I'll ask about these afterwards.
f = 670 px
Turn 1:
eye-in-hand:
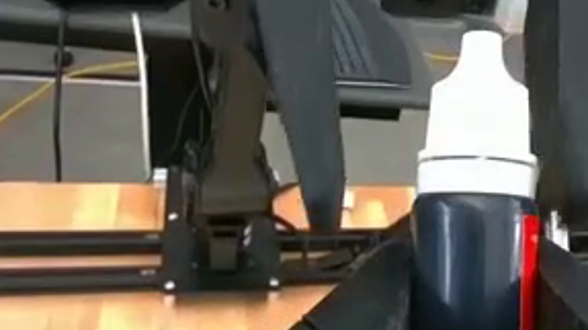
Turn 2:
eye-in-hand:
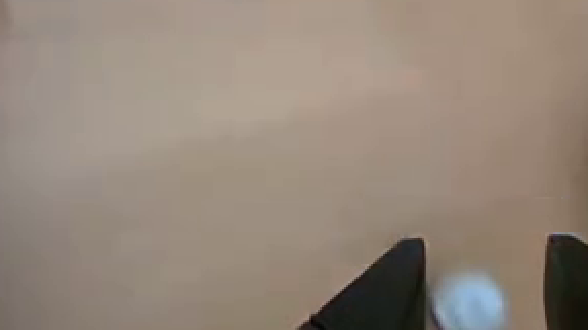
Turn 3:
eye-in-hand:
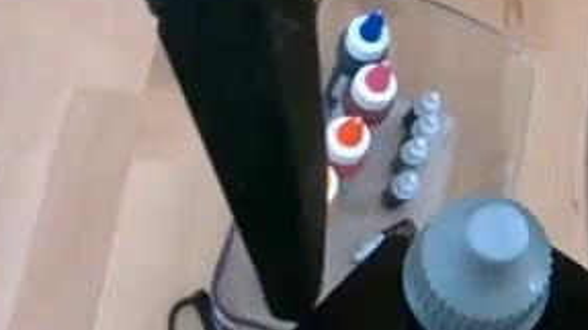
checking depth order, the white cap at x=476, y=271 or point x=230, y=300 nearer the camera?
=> the white cap at x=476, y=271
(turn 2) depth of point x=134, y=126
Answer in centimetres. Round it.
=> 22 centimetres
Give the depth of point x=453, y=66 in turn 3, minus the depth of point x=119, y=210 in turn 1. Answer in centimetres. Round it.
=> -27 centimetres
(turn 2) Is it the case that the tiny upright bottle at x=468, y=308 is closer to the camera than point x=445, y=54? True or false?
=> true
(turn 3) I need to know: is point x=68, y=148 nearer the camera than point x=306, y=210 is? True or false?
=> false
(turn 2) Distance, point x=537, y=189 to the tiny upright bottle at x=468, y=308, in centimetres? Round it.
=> 5 centimetres
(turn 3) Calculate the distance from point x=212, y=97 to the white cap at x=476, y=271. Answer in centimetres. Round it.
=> 4 centimetres
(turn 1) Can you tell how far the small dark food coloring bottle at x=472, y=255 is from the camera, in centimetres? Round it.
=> 9 centimetres
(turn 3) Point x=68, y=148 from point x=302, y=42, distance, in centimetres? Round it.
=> 44 centimetres
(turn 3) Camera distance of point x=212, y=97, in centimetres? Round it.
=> 7 centimetres
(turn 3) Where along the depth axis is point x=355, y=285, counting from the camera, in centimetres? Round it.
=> 9 centimetres
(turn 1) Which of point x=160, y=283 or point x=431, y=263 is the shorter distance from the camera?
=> point x=431, y=263
